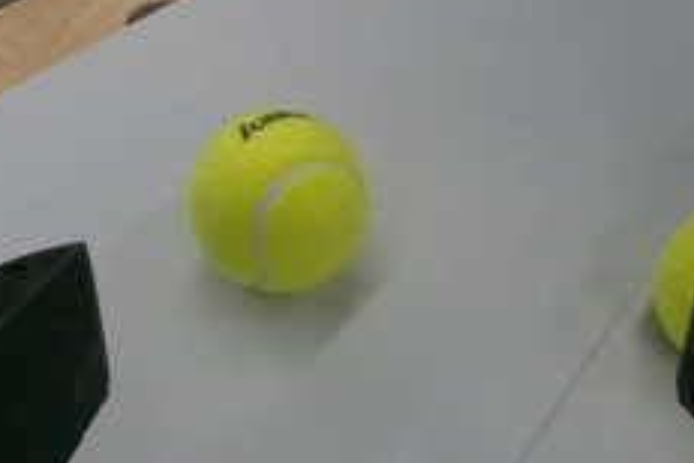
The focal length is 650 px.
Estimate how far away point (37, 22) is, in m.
0.398
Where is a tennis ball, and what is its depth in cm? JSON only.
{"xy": [277, 196], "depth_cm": 21.4}
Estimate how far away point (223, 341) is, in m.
0.246
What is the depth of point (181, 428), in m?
0.225
